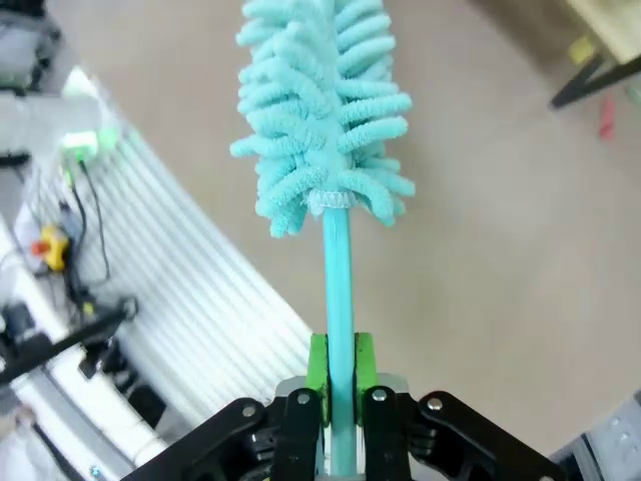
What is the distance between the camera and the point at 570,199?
1.067ft

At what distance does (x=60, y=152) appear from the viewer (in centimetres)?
55.8

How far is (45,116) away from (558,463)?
6.373 feet

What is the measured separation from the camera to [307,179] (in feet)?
0.379

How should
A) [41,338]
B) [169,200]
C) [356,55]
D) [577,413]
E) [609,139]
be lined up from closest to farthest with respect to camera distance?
1. [356,55]
2. [609,139]
3. [577,413]
4. [169,200]
5. [41,338]

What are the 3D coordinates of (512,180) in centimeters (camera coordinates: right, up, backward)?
(20.4, 7.2, -34.0)

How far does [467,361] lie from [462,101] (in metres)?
0.297

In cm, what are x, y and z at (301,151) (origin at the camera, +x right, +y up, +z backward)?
(-0.6, 3.3, -11.9)

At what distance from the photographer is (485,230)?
35.9 cm

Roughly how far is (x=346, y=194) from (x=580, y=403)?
0.483m

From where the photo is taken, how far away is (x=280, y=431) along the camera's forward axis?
0.290 feet

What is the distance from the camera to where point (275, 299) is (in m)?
0.602

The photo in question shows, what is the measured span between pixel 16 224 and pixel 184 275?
2.109 ft

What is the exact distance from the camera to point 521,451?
72 millimetres

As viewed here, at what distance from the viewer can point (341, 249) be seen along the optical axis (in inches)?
4.79

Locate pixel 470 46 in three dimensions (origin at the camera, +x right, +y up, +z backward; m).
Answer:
(0.161, 0.216, -0.320)

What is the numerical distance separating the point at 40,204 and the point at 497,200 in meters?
0.972

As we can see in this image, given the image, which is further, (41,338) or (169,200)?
(41,338)

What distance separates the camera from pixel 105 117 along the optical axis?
60.3 centimetres

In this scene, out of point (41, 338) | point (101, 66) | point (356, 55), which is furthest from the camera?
point (41, 338)

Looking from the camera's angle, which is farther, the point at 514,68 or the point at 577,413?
the point at 577,413

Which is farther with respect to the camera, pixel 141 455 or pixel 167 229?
pixel 141 455

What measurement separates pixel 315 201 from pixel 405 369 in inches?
14.12
